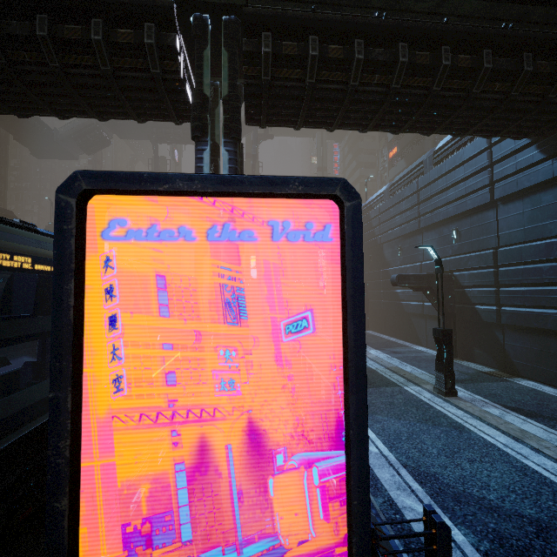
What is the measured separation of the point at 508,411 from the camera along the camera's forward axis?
905 centimetres

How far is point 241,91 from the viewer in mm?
10781

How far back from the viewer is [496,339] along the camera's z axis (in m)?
13.8

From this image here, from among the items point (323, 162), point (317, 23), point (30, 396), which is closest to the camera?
point (30, 396)

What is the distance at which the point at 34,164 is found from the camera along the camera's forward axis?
7325 cm

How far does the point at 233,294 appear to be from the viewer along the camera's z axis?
25.6ft

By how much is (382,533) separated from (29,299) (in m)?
6.44

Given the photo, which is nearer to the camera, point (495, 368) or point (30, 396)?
point (30, 396)

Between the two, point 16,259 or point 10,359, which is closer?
point 16,259

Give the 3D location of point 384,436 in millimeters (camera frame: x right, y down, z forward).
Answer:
(2877, 4298, 7578)

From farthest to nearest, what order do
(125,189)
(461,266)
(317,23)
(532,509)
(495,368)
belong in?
(461,266)
(495,368)
(317,23)
(532,509)
(125,189)

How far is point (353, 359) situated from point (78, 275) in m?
2.25

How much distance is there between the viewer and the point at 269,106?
30.7ft

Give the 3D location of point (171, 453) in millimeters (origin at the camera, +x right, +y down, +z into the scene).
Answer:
(-2327, 3827, 6078)

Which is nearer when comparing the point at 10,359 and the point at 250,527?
the point at 250,527

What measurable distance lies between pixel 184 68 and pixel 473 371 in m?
17.3

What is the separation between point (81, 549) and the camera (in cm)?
237

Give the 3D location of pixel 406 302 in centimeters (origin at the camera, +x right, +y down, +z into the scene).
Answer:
(988, 184, 2144)

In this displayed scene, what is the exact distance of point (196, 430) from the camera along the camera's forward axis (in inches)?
293

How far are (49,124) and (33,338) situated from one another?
98.8 meters

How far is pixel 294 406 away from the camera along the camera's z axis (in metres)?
8.55

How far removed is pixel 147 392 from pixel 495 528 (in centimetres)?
812

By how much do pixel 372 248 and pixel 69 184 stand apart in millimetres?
28120
